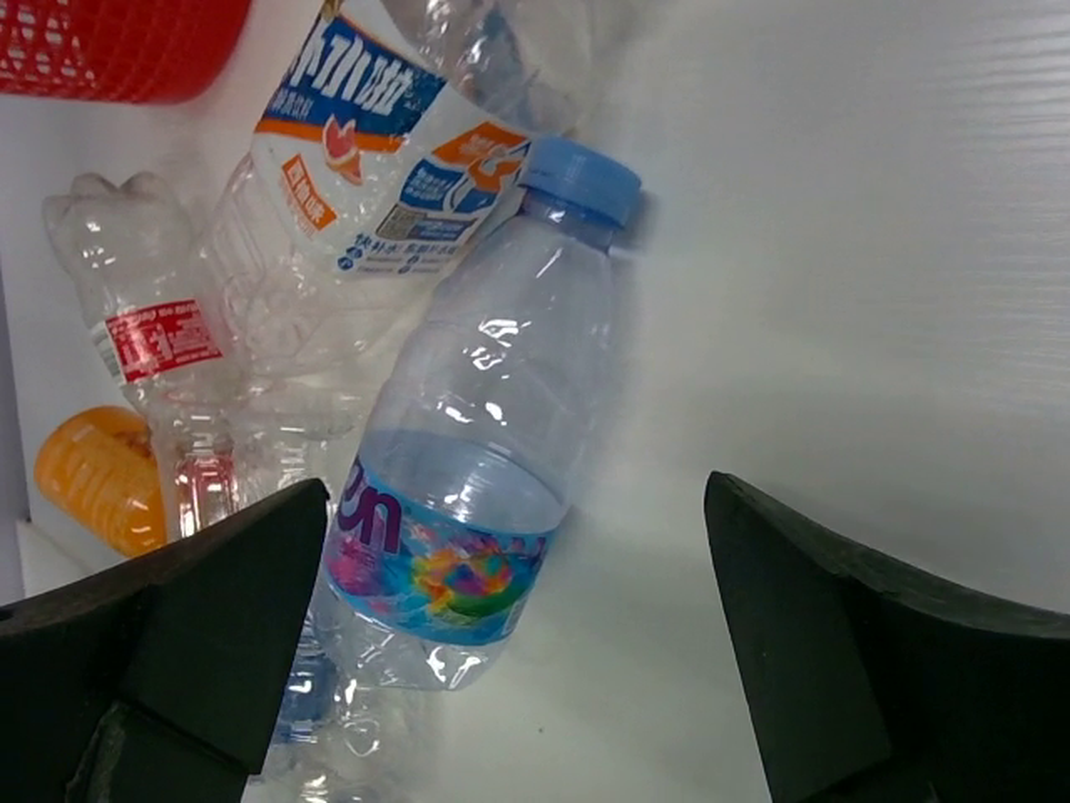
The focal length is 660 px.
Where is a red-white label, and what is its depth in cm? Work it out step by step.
Pixel: (161, 338)
Endpoints: (154, 306), (172, 369)
Span in the image = √((172 - 154)² + (369 - 306)²) = 66 px
True span ≈ 3.0 cm
Distance from the camera = focal length · true span / span in the image = 660 · 3.0 / 66 = 30.0 cm
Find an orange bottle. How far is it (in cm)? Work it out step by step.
Pixel: (94, 469)
Endpoints: (85, 412), (107, 542)
Span in the image = √((107 - 85)² + (542 - 412)²) = 132 px
True span ≈ 6.9 cm
Distance from the camera = focal length · true span / span in the image = 660 · 6.9 / 132 = 34.5 cm
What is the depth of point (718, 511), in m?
0.141
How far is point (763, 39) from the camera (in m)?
0.162
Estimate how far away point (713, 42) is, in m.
0.169
